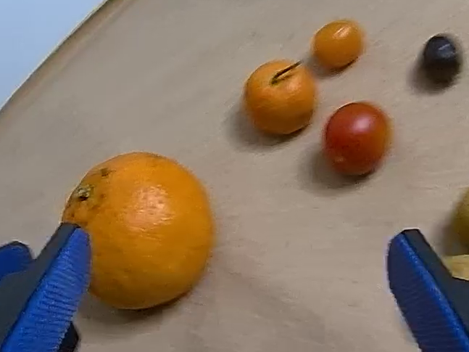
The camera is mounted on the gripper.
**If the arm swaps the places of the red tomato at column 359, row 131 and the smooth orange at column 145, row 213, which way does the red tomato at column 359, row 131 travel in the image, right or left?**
left

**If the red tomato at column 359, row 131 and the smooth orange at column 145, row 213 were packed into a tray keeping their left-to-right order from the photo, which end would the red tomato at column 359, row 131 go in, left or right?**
right

